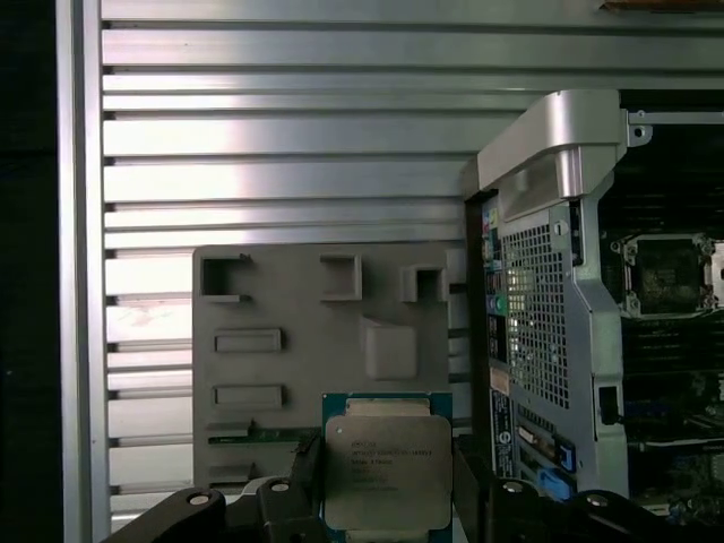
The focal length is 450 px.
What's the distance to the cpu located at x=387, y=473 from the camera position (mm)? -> 149
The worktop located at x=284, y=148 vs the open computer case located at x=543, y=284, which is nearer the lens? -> open computer case
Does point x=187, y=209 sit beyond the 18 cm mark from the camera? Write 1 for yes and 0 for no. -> 1
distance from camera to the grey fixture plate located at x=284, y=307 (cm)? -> 38.3
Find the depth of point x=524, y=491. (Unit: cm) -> 10.9
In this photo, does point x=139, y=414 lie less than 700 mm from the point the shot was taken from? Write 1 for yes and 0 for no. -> 1
